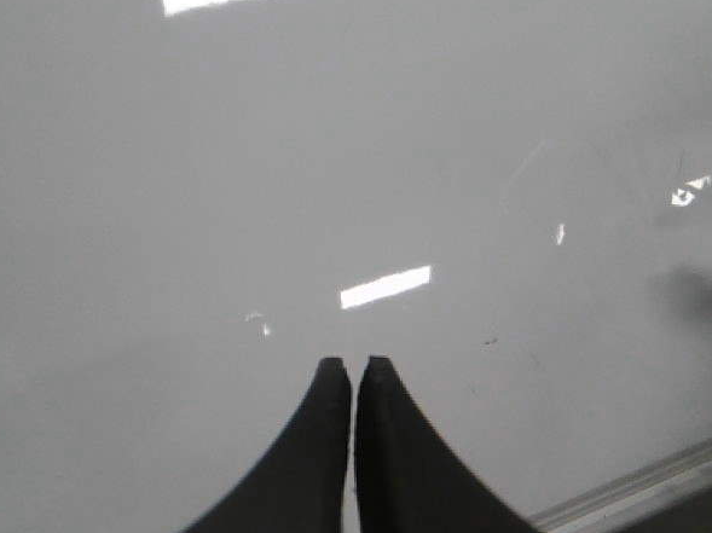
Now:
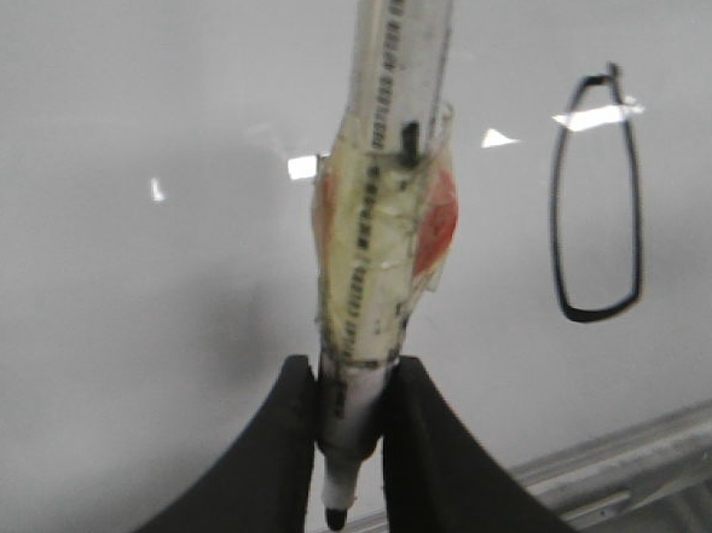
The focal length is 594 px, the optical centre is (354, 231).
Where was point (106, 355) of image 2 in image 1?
hidden
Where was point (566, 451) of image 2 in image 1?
[669, 460]
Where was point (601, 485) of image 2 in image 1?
[706, 487]
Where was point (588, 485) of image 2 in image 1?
[694, 488]
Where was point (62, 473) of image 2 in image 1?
hidden
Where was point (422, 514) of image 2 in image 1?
on the gripper
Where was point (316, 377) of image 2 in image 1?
on the gripper
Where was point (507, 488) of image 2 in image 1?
on the gripper
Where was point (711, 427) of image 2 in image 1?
out of view
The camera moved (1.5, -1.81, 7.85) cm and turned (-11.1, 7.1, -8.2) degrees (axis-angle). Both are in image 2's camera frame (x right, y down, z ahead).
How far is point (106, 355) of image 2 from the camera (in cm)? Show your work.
Match in image 1: hidden, so can't triangulate
Depth by eye ≈ 16.4 cm
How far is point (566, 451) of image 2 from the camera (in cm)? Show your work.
Match in image 1: (669, 460)
Lens distortion: small
Corrected for the turn = (669, 460) rotated by (11.1, -7.1, 8.2) degrees = (542, 360)
Shift in y = 360 − 451 = -91 px
Pixels from centre = 360 − 231 = 129 px
Depth = (focal length × move down − pixels from centre × move ahead) / shift = (594 × (-1.81) − 129 × 7.85) / (-91) = (-1075.14 − 1012.65) / (-91) = -2087.79 / (-91) = 22.9 cm
